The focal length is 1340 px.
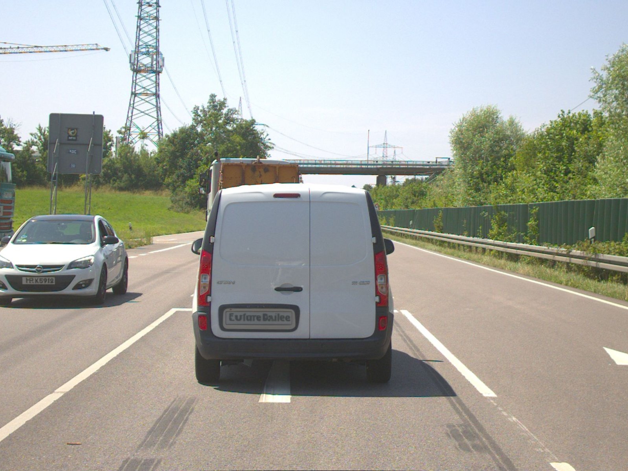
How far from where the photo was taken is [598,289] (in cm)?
2772

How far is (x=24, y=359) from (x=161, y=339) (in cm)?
257

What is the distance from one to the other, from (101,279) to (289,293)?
38.3 ft

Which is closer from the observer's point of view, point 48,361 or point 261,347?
point 261,347

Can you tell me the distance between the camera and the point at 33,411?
33.7ft

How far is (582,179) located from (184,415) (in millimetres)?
36631

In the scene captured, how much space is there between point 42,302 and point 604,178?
22.7 m

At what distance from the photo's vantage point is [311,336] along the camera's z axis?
11353 mm

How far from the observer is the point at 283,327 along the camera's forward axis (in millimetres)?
11326

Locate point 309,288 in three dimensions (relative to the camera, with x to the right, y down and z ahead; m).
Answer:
(-0.04, 0.45, 11.31)

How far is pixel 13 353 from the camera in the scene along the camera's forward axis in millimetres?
14436

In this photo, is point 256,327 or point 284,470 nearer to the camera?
point 284,470

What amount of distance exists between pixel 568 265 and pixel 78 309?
61.2 feet

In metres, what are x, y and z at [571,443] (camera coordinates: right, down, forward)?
(1.73, 1.39, 9.04)

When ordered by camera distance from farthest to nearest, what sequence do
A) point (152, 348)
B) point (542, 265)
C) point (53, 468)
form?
point (542, 265) → point (152, 348) → point (53, 468)

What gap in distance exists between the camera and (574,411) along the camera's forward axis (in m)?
10.5

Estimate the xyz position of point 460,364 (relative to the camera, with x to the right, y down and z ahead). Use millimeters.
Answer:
(1483, 1301, 13640)

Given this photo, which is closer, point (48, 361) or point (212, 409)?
point (212, 409)

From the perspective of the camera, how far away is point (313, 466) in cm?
811

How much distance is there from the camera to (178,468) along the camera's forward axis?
26.1 ft

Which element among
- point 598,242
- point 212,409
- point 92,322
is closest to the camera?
point 212,409

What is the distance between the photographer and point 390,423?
32.2 feet

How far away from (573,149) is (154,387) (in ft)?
124
